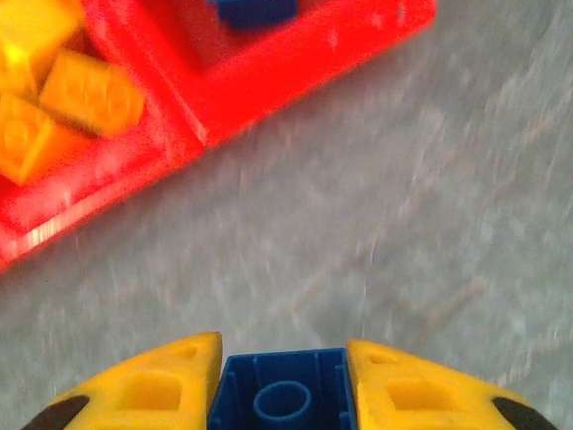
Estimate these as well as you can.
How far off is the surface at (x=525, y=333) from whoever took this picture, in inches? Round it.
7
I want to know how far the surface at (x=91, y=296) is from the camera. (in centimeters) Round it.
22
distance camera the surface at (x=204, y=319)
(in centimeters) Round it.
20
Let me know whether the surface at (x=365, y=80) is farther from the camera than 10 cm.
yes
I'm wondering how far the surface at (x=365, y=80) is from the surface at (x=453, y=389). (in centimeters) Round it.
17
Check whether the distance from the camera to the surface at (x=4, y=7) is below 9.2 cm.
no
